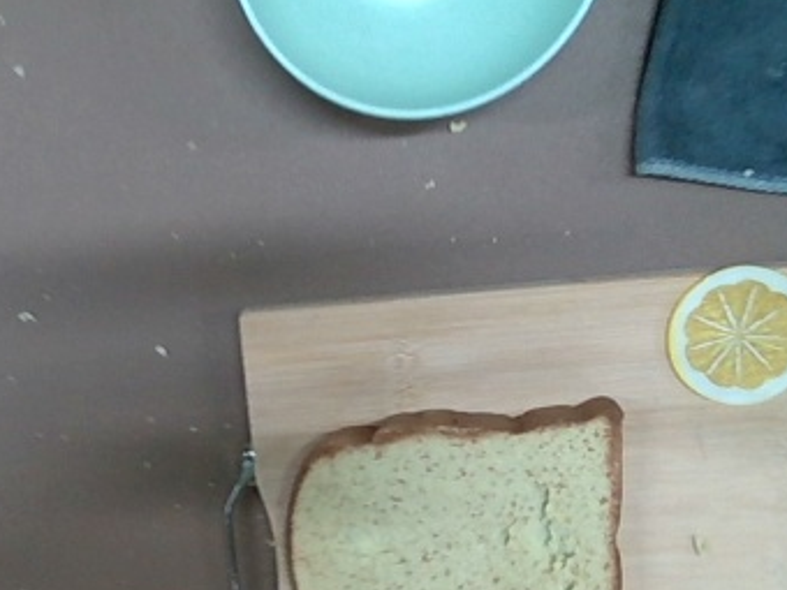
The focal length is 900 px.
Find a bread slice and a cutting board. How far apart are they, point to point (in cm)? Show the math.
Bread slice: at (452, 533), depth: about 40.2 cm
Cutting board: at (723, 480), depth: about 38.4 cm
Offset across the image: about 11.6 cm
Depth offset = 40.2 - 38.4 = 1.8 cm
Total distance = sqrt(offset across the image^2 + depth offset^2) = sqrt(11.6^2 + 1.8^2) = 11.7 cm
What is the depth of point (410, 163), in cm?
37.7
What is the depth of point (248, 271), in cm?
39.6
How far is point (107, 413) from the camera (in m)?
0.42
